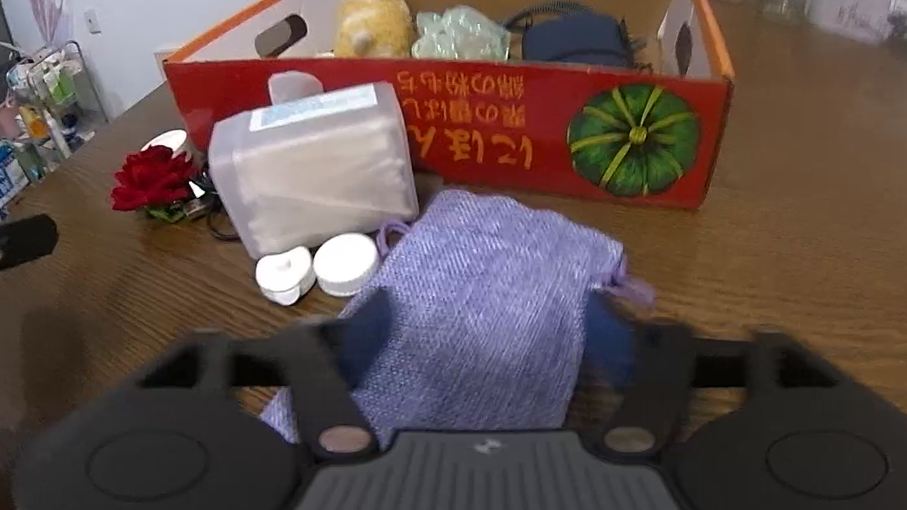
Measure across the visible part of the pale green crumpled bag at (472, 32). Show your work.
Actual size: about 6.3 cm
Opposite edges: (417, 31), (510, 34)
Apparent size = sqrt((510 - 417)^2 + (34 - 31)^2) = 93 px
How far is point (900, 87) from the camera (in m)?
0.327
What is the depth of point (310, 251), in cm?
21.4
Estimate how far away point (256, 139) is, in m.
0.181
